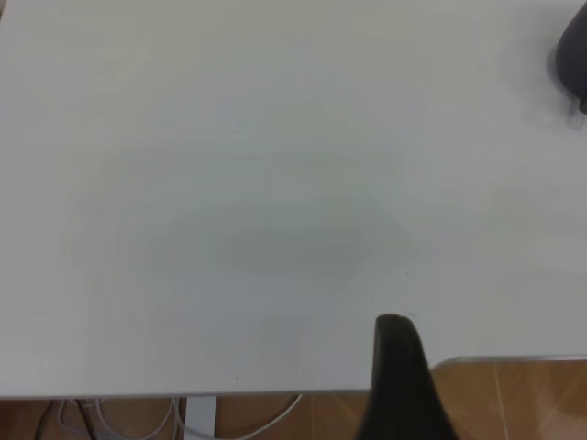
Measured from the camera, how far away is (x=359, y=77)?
58.7 centimetres

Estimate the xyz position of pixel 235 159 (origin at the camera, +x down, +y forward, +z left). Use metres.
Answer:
(-0.065, 0.545, 0.063)

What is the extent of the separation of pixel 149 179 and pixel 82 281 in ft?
0.37

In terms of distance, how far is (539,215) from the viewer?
1.704 feet

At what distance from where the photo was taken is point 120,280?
492 millimetres

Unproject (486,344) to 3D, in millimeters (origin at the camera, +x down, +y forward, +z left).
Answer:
(98, 469, -155)

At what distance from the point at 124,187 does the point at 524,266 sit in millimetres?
371

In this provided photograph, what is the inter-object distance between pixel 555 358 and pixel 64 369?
1.313 ft

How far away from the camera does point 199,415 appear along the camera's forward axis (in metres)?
1.32

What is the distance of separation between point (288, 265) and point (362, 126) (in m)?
0.17

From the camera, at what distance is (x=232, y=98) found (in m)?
0.58

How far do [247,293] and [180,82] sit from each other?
0.797 feet

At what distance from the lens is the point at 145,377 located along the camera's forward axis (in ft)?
1.50

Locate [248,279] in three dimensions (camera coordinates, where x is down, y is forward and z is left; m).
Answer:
(0.046, 0.493, 0.046)

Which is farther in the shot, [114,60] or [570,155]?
[114,60]

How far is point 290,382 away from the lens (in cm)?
45.6

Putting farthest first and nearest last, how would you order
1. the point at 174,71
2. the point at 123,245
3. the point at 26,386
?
the point at 174,71
the point at 123,245
the point at 26,386

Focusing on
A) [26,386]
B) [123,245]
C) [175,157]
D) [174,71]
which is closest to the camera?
[26,386]

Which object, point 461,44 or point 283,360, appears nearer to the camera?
point 283,360

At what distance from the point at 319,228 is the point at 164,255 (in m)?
0.14

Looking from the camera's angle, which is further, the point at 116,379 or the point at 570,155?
the point at 570,155

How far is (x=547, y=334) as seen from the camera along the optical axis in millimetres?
473

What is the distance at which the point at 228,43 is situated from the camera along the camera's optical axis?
1.988ft
